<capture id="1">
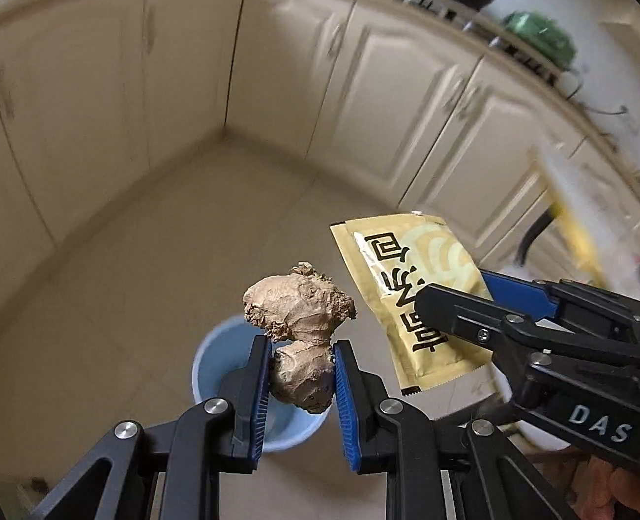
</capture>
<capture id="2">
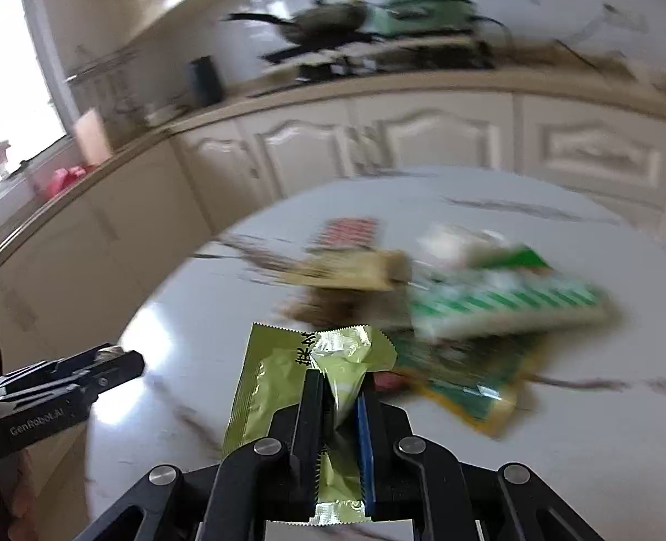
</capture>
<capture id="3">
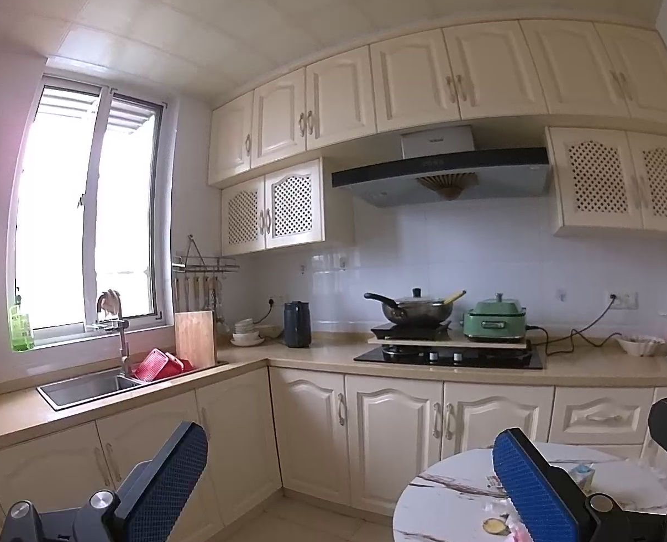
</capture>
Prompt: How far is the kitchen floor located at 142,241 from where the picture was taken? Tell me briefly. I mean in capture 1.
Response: About 83.7 cm.

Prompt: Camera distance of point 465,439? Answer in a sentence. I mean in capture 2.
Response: That's 15.2 cm.

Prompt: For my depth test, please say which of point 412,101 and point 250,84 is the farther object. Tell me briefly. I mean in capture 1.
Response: Point 250,84, I'd say.

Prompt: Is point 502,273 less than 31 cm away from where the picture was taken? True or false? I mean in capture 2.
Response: True.

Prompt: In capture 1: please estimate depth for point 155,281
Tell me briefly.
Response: 78.0 cm.

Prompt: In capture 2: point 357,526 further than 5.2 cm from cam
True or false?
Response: True.

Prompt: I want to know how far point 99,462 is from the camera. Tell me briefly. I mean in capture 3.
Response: Looks like 83.5 cm.

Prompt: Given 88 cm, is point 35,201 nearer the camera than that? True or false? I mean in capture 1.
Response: True.

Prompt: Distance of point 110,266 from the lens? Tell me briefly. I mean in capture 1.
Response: 75.3 cm, roughly.

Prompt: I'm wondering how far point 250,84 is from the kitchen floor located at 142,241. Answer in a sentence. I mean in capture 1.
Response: I'd say 70.4 cm.

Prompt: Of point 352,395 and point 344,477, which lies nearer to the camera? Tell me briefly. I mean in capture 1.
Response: Closer: point 352,395

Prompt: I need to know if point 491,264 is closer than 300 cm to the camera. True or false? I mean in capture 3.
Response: True.

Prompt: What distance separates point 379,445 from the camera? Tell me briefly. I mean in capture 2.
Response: About 7.7 cm.

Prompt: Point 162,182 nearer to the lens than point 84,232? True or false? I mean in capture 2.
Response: False.

